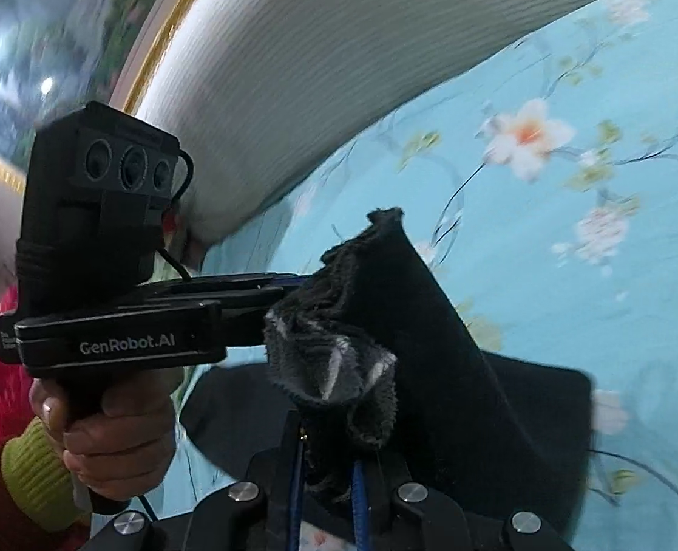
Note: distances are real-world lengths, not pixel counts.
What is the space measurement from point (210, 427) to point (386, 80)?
543mm

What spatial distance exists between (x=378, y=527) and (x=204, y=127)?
67.2 centimetres

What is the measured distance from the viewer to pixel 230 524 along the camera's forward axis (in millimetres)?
62

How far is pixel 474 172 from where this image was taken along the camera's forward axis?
14.26 inches

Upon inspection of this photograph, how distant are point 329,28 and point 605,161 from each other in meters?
0.386

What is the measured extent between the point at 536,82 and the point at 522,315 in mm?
277

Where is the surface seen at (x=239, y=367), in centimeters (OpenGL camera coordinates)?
(-13.3, -12.2, -47.7)

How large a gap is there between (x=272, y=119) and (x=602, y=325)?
0.551 m

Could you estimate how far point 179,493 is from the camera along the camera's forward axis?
44.7 centimetres

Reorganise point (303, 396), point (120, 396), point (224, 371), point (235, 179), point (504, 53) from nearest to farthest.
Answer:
point (303, 396)
point (120, 396)
point (504, 53)
point (224, 371)
point (235, 179)

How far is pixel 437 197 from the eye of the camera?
38.4 cm

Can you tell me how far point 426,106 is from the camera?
445 mm

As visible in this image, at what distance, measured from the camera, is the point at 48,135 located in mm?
106

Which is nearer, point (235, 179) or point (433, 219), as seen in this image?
point (433, 219)

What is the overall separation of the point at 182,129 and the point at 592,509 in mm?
751

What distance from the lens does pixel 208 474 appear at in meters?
0.427

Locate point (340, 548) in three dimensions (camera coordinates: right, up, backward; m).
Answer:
(0.003, -0.201, -0.225)

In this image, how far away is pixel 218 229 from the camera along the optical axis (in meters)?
0.837

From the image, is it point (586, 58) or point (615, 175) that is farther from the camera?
point (586, 58)

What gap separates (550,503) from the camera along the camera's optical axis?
14.0 centimetres

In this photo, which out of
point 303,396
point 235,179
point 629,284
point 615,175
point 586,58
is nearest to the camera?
point 303,396

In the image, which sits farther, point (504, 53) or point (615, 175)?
point (504, 53)

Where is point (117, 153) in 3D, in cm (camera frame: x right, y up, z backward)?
(-9.1, 5.4, -13.2)
